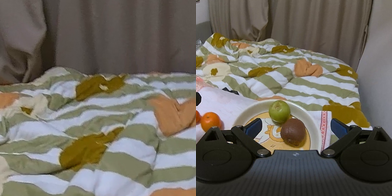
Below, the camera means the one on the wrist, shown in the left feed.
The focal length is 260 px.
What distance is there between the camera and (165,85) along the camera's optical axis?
112.3cm

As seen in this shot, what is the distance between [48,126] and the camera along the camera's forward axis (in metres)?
0.887

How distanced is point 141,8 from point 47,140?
2.657 feet

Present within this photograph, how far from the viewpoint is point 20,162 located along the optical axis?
2.429ft

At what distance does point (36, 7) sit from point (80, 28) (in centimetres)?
26.0

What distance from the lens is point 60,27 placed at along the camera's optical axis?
4.296 ft

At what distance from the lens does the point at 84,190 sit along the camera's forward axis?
572 millimetres

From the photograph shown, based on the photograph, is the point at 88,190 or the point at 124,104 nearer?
the point at 88,190

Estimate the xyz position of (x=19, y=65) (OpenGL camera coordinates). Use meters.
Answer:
(-0.425, 0.190, -1.363)

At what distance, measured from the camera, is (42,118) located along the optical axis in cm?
101.3

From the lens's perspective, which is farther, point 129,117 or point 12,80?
point 12,80

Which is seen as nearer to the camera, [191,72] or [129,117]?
[129,117]

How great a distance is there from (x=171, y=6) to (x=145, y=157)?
2.843 ft

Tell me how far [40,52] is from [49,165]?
0.781 meters

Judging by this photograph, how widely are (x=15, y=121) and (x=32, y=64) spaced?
459 mm

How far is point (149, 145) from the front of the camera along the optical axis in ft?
2.395

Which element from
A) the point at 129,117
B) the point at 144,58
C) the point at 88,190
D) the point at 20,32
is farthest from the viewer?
the point at 144,58

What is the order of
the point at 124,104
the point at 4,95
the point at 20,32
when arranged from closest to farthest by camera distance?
the point at 124,104, the point at 4,95, the point at 20,32

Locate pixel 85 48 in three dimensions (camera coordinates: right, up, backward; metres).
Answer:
(-0.071, 0.262, -1.385)

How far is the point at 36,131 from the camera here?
0.867 m

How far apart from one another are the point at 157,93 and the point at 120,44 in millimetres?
472

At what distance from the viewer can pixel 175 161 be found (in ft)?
2.287

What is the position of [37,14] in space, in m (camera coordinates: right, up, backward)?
(-0.303, 0.403, -1.193)
